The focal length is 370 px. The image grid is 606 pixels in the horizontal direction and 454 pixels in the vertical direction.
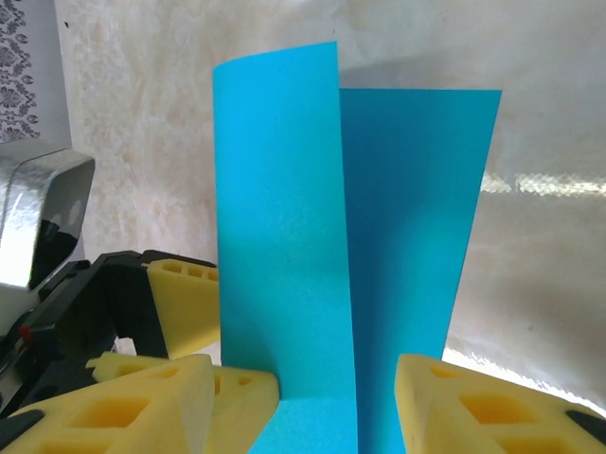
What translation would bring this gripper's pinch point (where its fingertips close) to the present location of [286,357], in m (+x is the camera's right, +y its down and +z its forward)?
(-0.006, 0.004, 0.024)

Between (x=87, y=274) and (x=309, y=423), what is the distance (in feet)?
0.386

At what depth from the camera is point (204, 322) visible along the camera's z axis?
183 millimetres

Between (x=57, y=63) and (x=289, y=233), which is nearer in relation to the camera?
(x=289, y=233)

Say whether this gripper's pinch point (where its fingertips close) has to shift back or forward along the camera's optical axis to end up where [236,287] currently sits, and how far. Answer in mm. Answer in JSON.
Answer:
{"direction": "forward", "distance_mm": 28}

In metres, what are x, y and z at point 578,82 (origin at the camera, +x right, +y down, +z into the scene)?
(0.064, -0.035, 0.086)

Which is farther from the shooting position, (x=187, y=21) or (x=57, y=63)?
(x=57, y=63)

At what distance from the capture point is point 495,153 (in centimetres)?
10.2

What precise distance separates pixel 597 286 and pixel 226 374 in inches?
4.09

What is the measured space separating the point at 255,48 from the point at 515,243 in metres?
0.146

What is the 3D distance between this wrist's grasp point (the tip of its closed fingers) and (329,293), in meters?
0.024

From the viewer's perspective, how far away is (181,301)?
178mm

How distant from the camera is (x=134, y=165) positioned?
0.342 m

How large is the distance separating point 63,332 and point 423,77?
0.152 meters

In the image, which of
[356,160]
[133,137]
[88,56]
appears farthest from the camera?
[88,56]

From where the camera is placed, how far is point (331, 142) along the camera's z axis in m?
0.101

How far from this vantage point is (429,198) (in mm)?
116

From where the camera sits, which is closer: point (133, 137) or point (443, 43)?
point (443, 43)

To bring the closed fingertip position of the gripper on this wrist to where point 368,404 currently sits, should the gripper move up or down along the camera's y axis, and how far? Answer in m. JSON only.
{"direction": "down", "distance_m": 0.029}

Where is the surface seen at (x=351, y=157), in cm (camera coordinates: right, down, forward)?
(1.7, -2.6, 13.3)

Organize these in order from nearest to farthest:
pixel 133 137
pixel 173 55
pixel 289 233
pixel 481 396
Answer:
pixel 481 396
pixel 289 233
pixel 173 55
pixel 133 137

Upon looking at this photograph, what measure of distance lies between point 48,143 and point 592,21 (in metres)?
0.159

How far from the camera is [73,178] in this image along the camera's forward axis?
0.116m

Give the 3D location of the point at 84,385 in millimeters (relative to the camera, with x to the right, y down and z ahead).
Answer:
(-67, 47, 113)

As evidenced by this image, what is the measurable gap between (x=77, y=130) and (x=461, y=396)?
606 mm

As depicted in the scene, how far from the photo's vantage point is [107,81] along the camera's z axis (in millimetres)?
382

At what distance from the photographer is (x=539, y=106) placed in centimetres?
9.3
